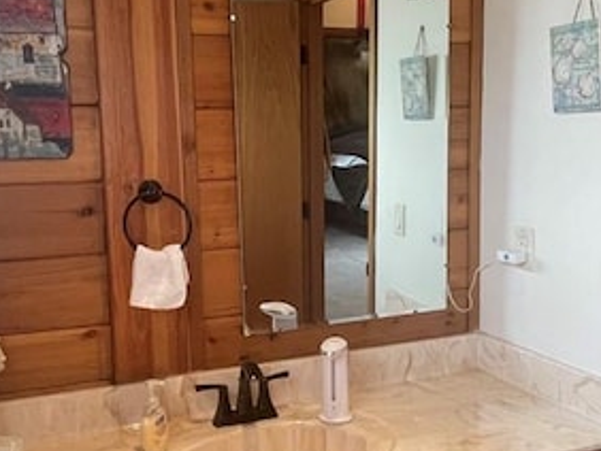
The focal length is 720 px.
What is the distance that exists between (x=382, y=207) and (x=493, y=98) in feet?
1.42

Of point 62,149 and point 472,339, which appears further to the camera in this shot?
point 472,339

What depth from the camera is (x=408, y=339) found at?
208 centimetres

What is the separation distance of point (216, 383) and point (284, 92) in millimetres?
778

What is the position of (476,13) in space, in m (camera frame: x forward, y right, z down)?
(2.04, 0.49, -0.59)

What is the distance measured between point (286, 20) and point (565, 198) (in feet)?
2.75

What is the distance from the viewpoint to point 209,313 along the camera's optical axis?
1863mm

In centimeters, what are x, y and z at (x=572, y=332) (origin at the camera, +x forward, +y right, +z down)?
(182, 69, 27)

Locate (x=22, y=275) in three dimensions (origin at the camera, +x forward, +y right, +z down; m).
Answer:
(1.68, -0.65, 0.12)

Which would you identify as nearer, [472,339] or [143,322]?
[143,322]

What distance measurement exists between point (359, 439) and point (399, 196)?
2.30 feet

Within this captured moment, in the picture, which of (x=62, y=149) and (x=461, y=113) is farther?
(x=461, y=113)

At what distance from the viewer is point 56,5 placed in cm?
165

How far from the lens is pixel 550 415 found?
71.2 inches

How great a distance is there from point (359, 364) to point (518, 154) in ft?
2.38

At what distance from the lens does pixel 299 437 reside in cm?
183

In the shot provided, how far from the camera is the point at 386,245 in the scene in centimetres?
206

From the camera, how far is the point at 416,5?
200 cm

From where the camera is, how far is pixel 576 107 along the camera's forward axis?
68.3 inches

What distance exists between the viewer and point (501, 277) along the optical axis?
6.74 ft

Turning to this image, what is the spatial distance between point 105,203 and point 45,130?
213 millimetres
